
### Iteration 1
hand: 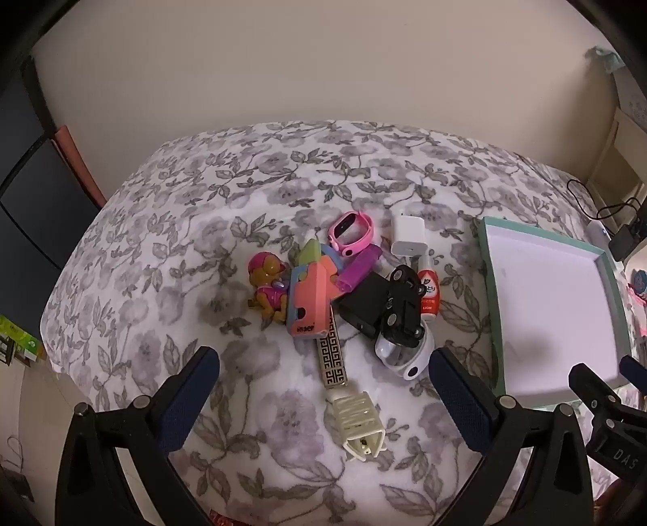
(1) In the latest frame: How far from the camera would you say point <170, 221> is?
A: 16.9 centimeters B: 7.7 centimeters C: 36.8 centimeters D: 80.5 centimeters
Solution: C: 36.8 centimeters

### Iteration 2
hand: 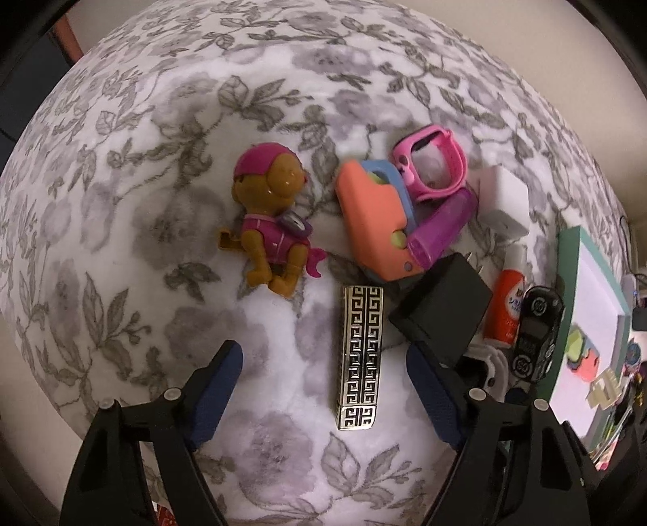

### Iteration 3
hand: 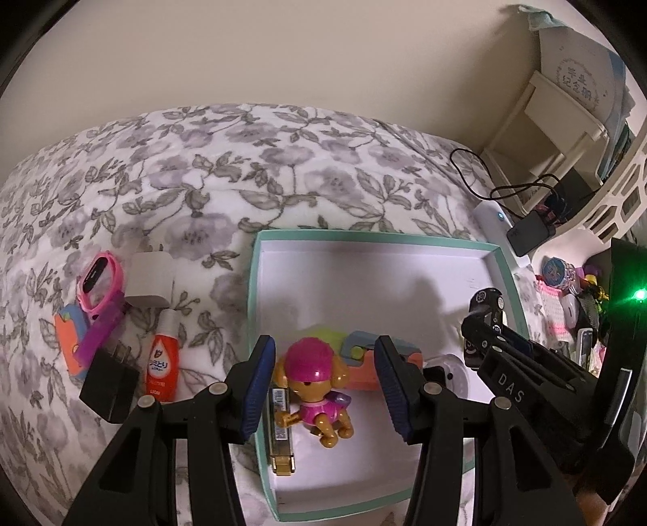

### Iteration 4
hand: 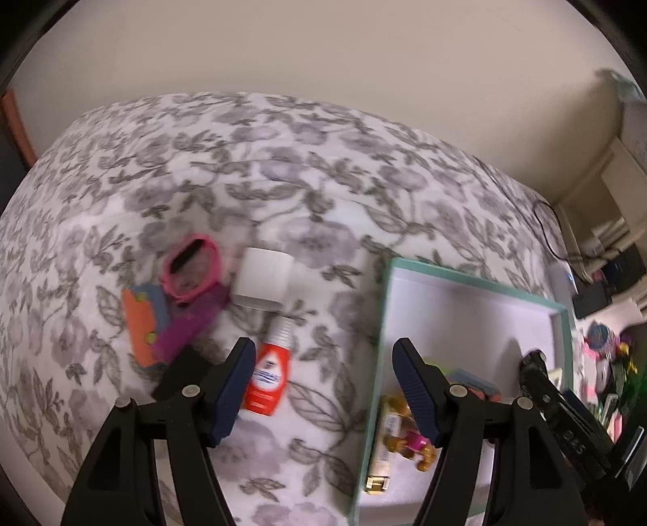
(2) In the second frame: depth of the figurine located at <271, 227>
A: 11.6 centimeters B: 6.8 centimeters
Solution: A: 11.6 centimeters
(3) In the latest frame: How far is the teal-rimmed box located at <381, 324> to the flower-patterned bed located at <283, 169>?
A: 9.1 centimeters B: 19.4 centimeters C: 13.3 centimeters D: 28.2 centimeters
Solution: B: 19.4 centimeters
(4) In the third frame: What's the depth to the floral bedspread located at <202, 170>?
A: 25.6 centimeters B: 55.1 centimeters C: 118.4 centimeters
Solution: A: 25.6 centimeters
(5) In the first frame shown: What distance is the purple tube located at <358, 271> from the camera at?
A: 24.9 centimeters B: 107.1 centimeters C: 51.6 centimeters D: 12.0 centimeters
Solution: A: 24.9 centimeters
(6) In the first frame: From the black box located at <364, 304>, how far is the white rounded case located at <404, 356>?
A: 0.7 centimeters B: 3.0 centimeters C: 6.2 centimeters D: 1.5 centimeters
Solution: C: 6.2 centimeters
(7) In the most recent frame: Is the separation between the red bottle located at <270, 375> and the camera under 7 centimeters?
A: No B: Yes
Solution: A: No
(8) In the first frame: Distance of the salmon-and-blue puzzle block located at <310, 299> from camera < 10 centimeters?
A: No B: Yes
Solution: A: No
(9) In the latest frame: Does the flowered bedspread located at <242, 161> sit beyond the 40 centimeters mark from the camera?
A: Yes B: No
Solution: B: No
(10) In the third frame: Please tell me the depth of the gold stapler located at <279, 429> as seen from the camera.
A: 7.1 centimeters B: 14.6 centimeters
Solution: B: 14.6 centimeters
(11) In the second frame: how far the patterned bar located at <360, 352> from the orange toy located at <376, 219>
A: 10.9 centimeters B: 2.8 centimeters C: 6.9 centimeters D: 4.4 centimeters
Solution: C: 6.9 centimeters
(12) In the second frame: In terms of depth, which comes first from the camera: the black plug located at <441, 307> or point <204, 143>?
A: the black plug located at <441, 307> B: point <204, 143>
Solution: A: the black plug located at <441, 307>
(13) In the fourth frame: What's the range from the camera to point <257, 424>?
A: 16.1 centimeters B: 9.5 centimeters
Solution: A: 16.1 centimeters
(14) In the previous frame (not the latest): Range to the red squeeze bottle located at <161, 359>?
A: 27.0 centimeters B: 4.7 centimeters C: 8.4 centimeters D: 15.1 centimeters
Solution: D: 15.1 centimeters
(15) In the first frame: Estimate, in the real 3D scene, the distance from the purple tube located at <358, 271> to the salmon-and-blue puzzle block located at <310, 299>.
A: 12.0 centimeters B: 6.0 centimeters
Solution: B: 6.0 centimeters
